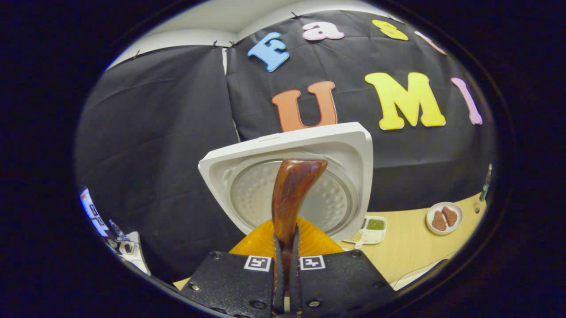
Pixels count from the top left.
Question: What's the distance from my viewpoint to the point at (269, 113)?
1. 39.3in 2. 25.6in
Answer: 2

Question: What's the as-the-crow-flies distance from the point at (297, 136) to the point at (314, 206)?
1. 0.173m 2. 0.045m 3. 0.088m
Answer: 3

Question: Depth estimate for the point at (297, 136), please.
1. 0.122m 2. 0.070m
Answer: 1

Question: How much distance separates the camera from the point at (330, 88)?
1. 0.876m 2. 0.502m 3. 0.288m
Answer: 2

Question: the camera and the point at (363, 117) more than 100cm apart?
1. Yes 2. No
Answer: 2

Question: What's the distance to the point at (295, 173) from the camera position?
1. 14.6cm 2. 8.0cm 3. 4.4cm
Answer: 2

